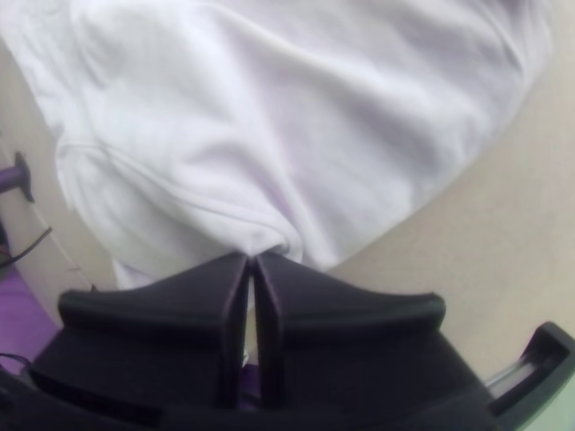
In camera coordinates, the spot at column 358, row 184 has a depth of ten centimetres.
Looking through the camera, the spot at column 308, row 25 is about nine centimetres away.
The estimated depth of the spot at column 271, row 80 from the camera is ten centimetres.
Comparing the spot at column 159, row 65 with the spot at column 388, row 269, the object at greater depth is the spot at column 388, row 269.
